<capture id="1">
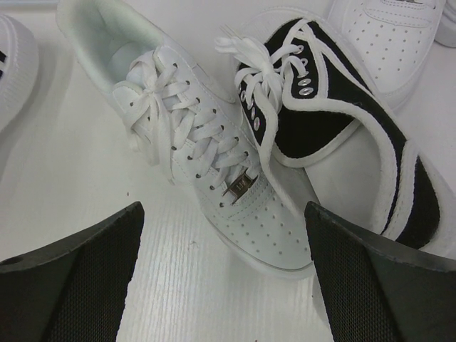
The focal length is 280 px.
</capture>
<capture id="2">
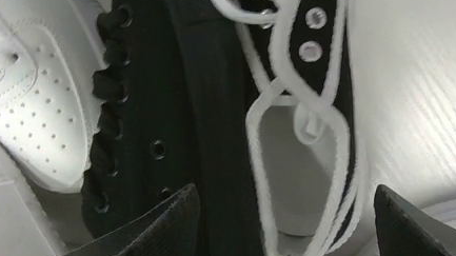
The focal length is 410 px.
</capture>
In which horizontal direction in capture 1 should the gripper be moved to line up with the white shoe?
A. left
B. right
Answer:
A
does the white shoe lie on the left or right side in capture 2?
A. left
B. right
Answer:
A
